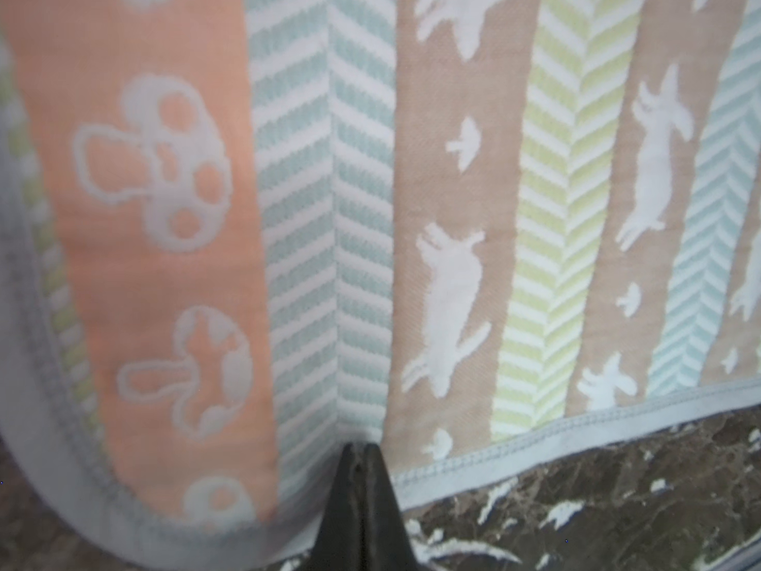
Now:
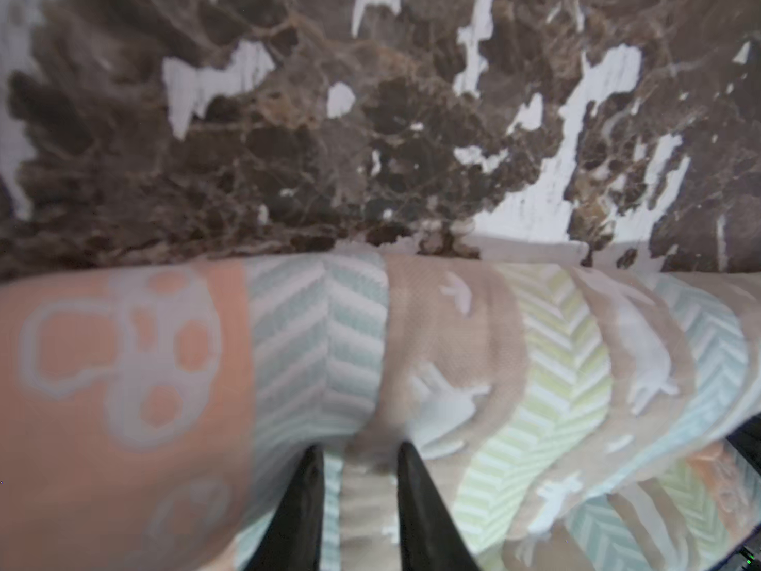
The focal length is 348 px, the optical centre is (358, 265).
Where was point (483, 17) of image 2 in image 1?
out of view
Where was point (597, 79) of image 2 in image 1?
out of view
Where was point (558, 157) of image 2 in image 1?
out of view
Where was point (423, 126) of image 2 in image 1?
out of view
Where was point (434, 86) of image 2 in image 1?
out of view
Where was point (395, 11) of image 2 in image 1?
out of view
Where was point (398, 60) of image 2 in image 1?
out of view
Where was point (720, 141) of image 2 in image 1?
out of view
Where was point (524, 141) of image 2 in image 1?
out of view
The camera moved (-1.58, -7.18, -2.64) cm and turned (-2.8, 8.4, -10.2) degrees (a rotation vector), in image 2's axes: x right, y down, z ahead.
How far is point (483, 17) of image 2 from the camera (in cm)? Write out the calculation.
In image 1: out of view, so can't triangulate
Estimated depth ≈ 7.5 cm
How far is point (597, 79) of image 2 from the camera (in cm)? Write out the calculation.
In image 1: out of view, so can't triangulate
Estimated depth ≈ 9.3 cm
